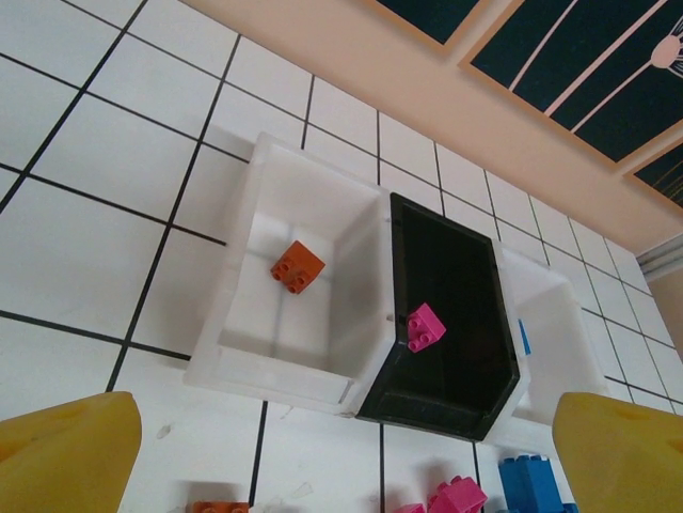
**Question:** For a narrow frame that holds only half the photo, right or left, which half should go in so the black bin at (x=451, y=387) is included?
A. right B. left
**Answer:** A

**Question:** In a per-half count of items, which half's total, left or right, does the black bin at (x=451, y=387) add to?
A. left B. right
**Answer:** B

